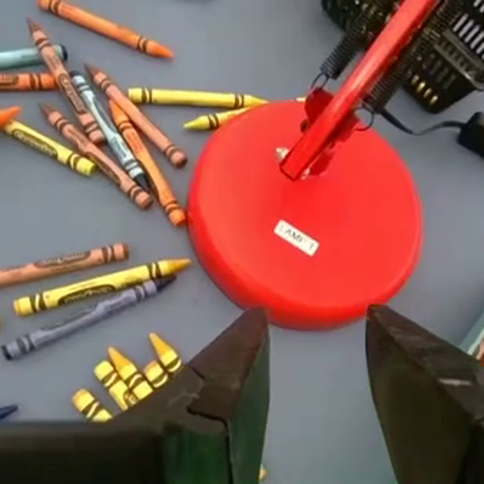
In its own camera frame, must the tool tip rise or drop to point straight at the blue-grey crayon at (x=30, y=342)?

Down.

Is the blue-grey crayon at (x=30, y=342) right of the gripper or left of it?

Left.

If we only count the gripper's forward direction, how far is the blue-grey crayon at (x=30, y=342) from the fingertips? A rough figure will do.

Around 4 inches.

